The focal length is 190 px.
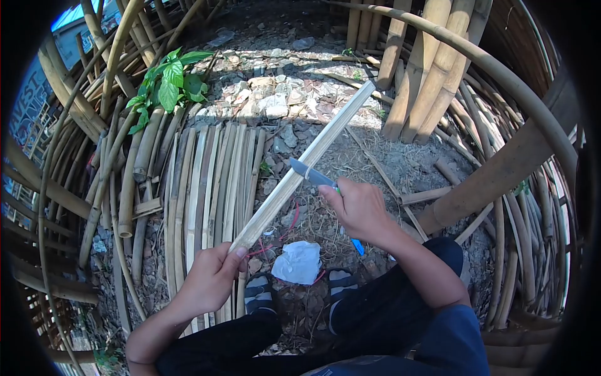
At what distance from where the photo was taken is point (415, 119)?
27.39 inches

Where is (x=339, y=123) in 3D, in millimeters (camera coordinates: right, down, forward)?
(66, -109, 284)

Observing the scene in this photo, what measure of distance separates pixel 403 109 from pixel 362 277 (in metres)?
0.68

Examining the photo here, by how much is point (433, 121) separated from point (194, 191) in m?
1.07

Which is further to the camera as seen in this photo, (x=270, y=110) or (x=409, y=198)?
(x=270, y=110)

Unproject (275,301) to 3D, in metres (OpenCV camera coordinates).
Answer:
(-0.078, 0.391, 0.609)

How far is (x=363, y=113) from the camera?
93.9 centimetres

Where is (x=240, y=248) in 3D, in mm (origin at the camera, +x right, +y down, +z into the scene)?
(-79, 77, 253)

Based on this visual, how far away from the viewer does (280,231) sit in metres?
0.71

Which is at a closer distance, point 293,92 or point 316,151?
point 316,151

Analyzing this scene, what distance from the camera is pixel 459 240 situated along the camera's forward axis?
567 millimetres

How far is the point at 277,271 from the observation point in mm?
621

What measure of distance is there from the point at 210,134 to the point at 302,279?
27.66 inches

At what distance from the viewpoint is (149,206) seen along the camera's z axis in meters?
0.63

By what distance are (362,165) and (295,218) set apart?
36.5 cm

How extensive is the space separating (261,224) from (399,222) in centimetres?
54.4

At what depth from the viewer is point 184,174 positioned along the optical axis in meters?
0.69

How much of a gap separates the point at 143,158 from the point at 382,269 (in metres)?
1.10

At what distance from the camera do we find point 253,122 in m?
0.92

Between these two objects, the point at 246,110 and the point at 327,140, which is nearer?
the point at 327,140

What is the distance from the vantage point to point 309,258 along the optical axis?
0.65m

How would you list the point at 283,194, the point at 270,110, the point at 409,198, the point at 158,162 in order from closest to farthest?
the point at 283,194 → the point at 409,198 → the point at 158,162 → the point at 270,110

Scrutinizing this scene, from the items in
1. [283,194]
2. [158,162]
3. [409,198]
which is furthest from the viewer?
[158,162]
